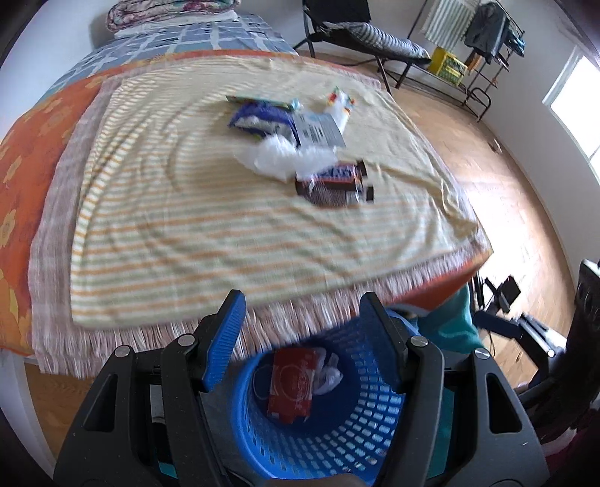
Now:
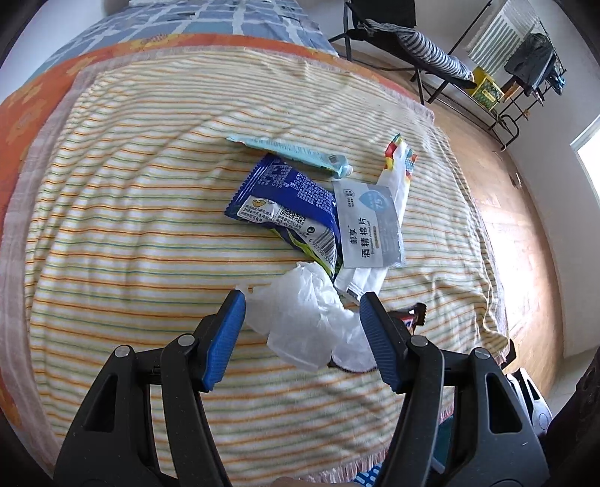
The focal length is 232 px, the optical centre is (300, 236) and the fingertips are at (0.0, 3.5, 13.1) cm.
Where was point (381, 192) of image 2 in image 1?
[324, 115]
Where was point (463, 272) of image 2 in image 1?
[410, 167]
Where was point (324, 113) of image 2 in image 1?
[285, 85]
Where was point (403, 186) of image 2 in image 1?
[342, 114]
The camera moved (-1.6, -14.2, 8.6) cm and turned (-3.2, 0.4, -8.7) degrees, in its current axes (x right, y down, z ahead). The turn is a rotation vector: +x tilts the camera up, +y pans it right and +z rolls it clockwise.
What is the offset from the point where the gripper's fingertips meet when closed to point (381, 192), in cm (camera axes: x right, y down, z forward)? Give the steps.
Match in image 1: (324, 115)
Lens distortion: too large to triangulate
Depth by eye ~ 20.3 cm
Right of the camera ~ 7.5 cm
Down from the camera ~ -4.1 cm
From the fingertips = (right, down, depth) - fingertips = (7.5, -4.1, 20.3) - (0.0, 3.5, 13.1) = (7.5, -7.6, 7.2) cm
Between the fingers? no
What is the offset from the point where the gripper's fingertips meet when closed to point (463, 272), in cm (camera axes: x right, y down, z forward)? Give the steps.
Match in image 1: (410, 167)
Lens distortion: too large to triangulate
Depth by eye ~ 23.3 cm
Right of the camera ~ 20.2 cm
Down from the camera ~ 4.5 cm
From the fingertips = (right, down, depth) - fingertips = (20.2, 4.5, 23.3) - (0.0, 3.5, 13.1) = (20.2, 1.0, 10.2) cm
Between the fingers? no
